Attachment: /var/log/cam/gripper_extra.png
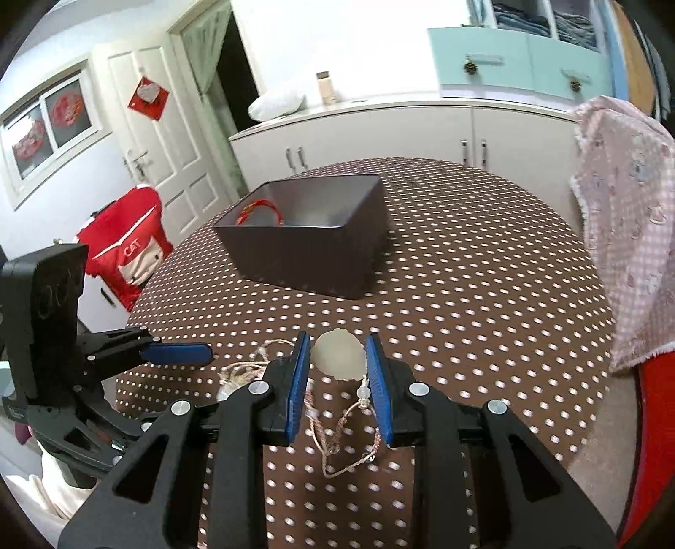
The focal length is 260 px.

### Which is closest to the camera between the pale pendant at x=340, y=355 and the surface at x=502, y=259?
pale pendant at x=340, y=355

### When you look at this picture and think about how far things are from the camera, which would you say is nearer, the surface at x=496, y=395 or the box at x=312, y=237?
surface at x=496, y=395

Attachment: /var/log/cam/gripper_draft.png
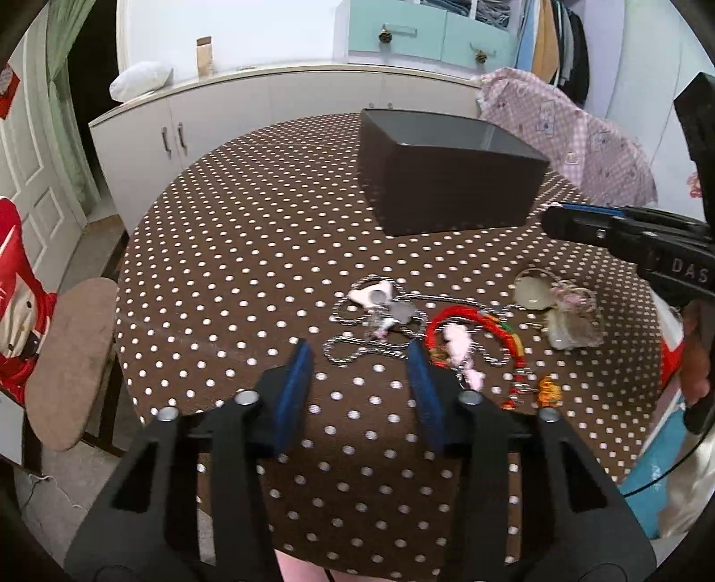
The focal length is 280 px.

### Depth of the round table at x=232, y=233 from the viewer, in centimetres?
18.2

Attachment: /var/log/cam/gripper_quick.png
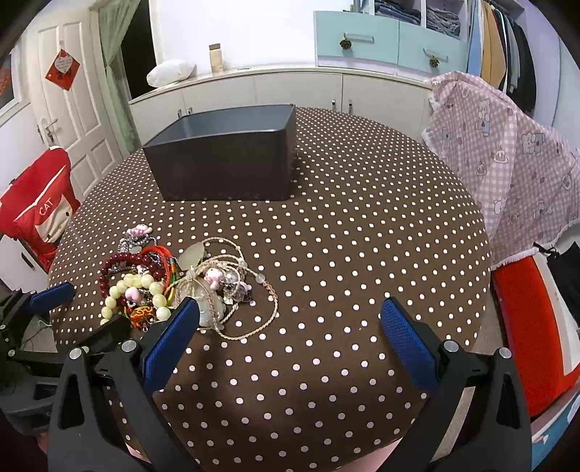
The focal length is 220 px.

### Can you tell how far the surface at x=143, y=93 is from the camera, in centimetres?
158.1

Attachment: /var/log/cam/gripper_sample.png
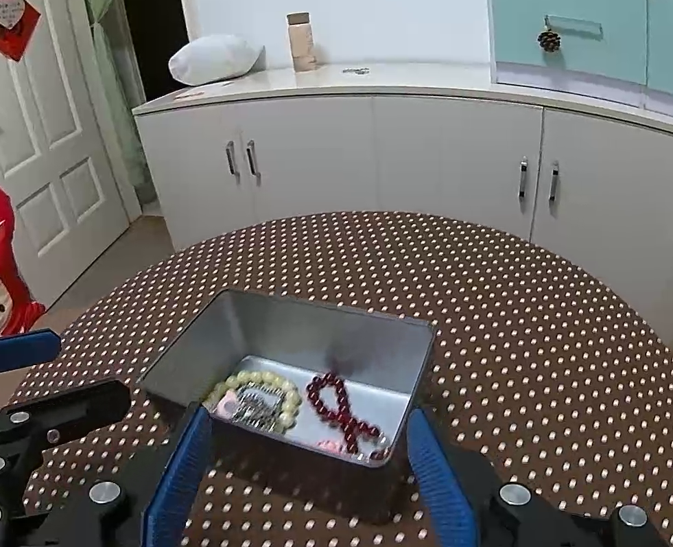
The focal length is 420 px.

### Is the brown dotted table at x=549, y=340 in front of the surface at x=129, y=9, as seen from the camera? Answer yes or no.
Yes

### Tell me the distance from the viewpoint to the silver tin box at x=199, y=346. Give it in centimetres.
25.5

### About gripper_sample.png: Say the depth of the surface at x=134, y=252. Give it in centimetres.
194.6

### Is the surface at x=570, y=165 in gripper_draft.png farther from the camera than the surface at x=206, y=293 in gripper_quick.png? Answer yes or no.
Yes

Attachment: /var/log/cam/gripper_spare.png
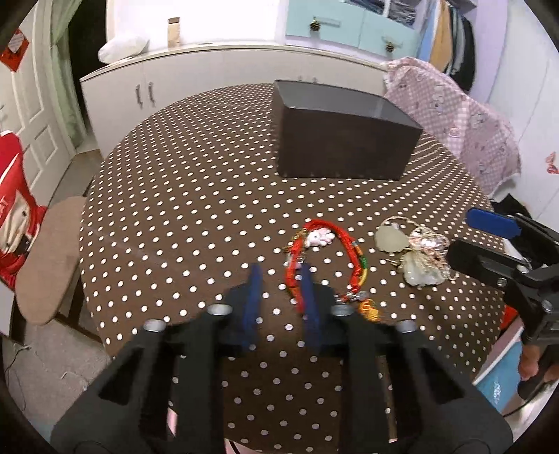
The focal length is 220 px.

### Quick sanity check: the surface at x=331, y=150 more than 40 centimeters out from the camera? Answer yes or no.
No

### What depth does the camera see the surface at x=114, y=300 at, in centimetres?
10.0

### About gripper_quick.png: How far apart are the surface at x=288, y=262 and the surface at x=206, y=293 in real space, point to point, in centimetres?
5.9

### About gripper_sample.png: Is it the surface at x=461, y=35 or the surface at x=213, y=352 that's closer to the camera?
surface at x=213, y=352

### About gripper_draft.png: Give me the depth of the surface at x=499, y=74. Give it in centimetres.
75.9

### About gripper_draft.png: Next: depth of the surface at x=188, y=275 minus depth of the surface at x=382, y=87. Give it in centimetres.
-63.3

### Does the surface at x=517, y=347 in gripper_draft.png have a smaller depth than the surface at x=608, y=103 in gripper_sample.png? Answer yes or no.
Yes

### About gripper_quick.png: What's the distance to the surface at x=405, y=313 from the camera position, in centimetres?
9.0

